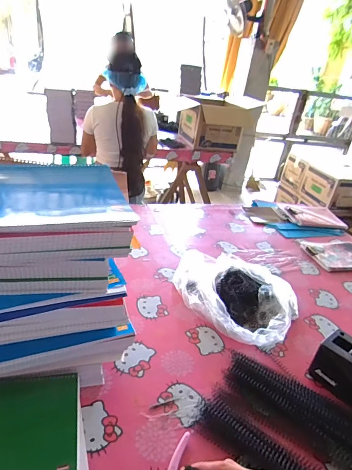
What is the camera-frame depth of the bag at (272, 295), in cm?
84.9
